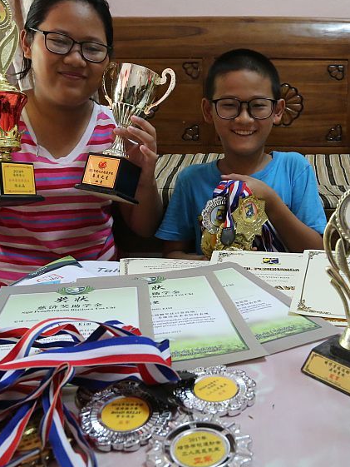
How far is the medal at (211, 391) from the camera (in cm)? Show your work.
Endpoints: (177, 389), (254, 402)
Real size ≈ 8.0 cm
Size in pixels = √((254 - 177)² + (402 - 389)²) = 78 px
Focal length ≈ 480 px
Distance from the camera = focal length × real size / size in pixels = 480 × 8.0 / 78 = 49.2 cm
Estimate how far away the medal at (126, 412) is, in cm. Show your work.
Endpoints: (91, 444), (151, 390)
Real size ≈ 7.6 cm
Size in pixels = √((151 - 91)² + (444 - 390)²) = 81 px
Distance from the camera = focal length × real size / size in pixels = 480 × 7.6 / 81 = 45.0 cm
